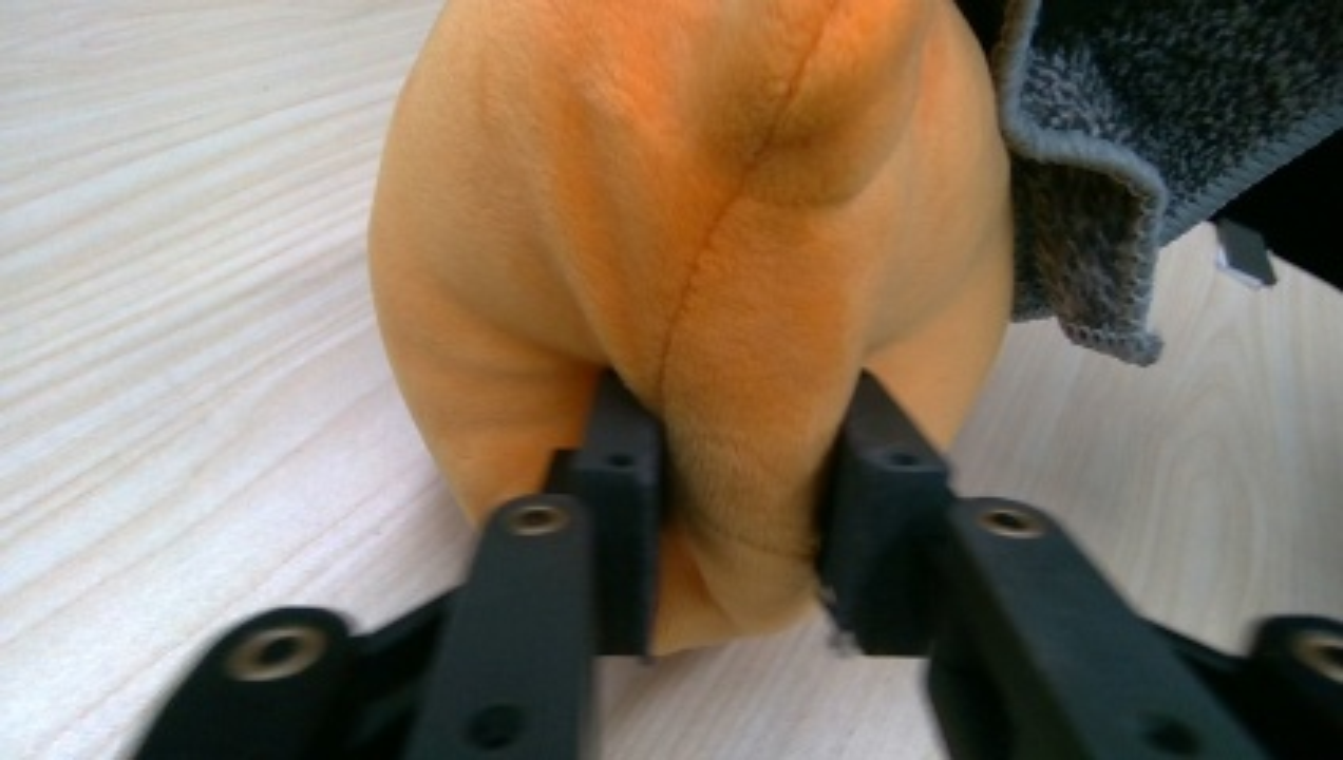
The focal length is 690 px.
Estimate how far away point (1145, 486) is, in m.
0.21
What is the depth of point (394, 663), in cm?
6.1
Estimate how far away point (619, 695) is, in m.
0.14
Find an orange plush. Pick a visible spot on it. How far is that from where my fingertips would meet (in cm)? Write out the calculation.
Where the fingertips would meet: at (730, 425), depth ≈ 11.4 cm
Orange plush: at (698, 207), depth ≈ 6.9 cm
Ahead = object depth − fingertip depth = 6.9 − 11.4 = -4.5 cm
Right of the fingertips ≈ -0.7 cm
Down from the fingertips ≈ -2.5 cm
Total distance = √(ahead² + right² + down²) = √((-4.5)² + (-0.7)² + (-2.5)²) = 5.2 cm
